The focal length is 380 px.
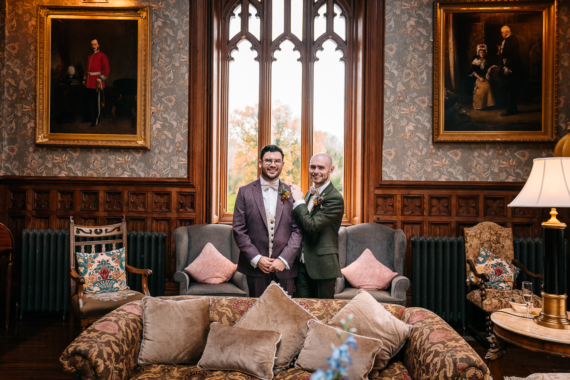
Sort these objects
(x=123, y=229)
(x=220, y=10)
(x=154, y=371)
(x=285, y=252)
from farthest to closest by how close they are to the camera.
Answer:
(x=220, y=10) > (x=123, y=229) > (x=285, y=252) > (x=154, y=371)

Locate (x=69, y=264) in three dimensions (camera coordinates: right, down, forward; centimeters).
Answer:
(-212, 73, 372)

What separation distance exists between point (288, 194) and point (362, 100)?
224cm

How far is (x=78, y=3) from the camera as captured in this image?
4.54 m

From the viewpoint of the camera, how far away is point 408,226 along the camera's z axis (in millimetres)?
4427

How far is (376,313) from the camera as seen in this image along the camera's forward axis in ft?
7.13

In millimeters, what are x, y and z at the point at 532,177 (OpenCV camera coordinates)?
(1657, -84, 2506)

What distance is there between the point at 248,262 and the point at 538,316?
6.31 feet

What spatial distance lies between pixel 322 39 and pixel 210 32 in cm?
142

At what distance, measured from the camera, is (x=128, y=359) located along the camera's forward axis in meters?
2.02

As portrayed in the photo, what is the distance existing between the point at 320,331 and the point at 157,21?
4.07m

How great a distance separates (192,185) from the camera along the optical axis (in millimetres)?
4484

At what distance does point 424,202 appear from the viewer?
4410 millimetres

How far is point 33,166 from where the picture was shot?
4.56m

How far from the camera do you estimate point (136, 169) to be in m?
4.53

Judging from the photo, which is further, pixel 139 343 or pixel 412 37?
pixel 412 37

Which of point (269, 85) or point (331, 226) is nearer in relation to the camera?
point (331, 226)

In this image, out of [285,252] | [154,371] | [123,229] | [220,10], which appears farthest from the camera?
[220,10]

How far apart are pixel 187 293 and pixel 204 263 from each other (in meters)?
0.35

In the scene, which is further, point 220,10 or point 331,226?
point 220,10

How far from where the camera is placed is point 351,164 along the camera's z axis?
15.8 feet

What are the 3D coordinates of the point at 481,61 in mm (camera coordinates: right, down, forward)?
(2270, -1483, 4336)

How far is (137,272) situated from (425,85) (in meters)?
3.75
